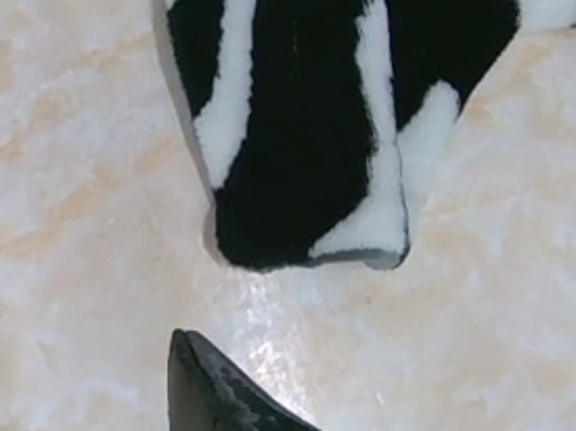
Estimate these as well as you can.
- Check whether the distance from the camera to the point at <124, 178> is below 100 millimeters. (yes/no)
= no
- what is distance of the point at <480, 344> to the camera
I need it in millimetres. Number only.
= 345
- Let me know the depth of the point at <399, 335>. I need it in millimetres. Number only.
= 338
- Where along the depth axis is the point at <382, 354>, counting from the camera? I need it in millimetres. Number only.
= 337
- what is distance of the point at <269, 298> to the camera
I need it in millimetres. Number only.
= 328
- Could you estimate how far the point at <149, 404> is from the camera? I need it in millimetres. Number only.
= 316
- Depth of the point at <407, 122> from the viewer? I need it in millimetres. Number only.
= 324
